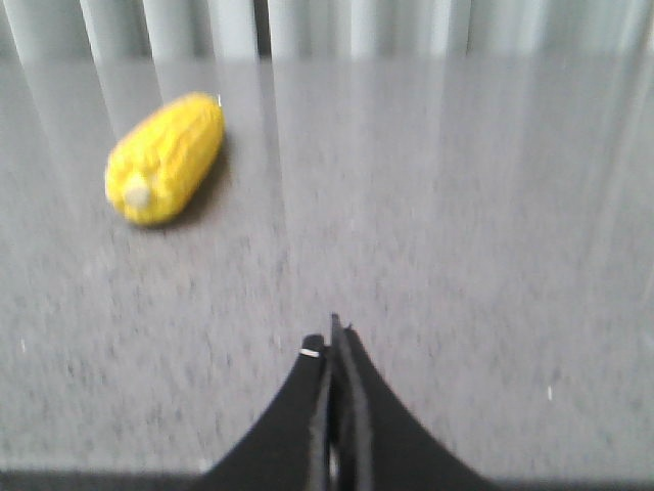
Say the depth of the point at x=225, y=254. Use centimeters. Around 28.3cm.
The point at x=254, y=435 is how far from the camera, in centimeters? Around 7.4cm.
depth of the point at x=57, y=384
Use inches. Around 8.0in.
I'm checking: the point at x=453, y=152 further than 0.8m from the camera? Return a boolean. False
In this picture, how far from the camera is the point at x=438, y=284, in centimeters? Around 25.4cm.
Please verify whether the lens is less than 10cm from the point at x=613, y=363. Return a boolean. False
